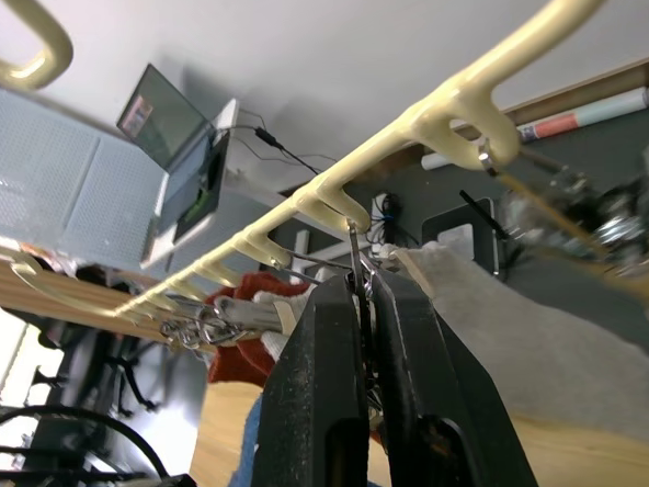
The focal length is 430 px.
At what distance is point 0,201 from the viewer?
131.2 centimetres

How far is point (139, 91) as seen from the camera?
117.1 centimetres

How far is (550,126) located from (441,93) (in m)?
1.106

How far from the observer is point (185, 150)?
122.4 centimetres

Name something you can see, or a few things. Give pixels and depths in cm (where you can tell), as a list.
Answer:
- clip (359,267): 10.3 cm
- hanging grey sock (543,342)

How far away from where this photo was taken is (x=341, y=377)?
0.212ft

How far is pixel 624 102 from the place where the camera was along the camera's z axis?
37.55 inches

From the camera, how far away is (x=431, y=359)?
6.8 centimetres

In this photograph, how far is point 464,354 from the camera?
0.070 metres

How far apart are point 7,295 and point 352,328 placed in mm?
481

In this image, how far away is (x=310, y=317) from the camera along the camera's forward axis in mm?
78

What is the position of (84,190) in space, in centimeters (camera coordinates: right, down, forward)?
(-81.5, -18.1, 144.3)

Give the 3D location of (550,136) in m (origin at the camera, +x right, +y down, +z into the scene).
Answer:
(0.575, -0.271, 1.078)
